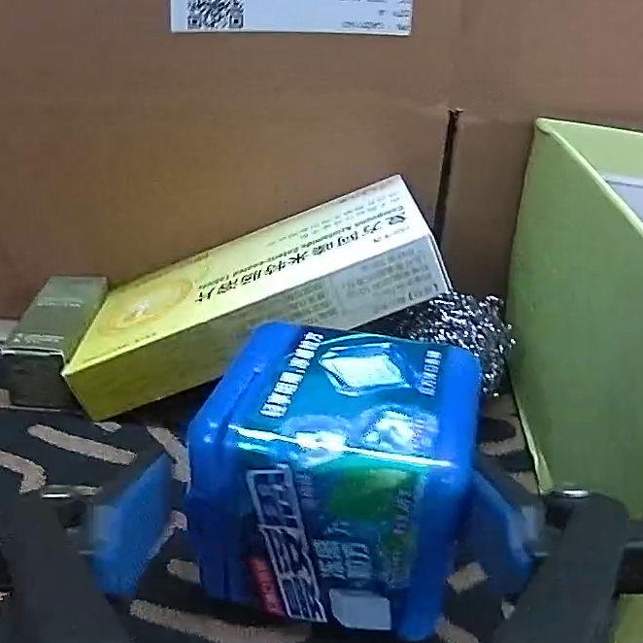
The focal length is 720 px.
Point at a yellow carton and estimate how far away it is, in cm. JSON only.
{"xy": [260, 296], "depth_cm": 20.7}
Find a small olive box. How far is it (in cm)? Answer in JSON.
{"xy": [54, 332], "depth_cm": 22.8}
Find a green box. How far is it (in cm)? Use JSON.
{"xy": [619, 363], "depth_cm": 16.1}
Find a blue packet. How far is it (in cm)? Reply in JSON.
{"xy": [337, 481], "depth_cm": 11.8}
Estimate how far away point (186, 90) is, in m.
0.240
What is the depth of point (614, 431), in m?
0.161
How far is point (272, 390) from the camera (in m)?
0.133
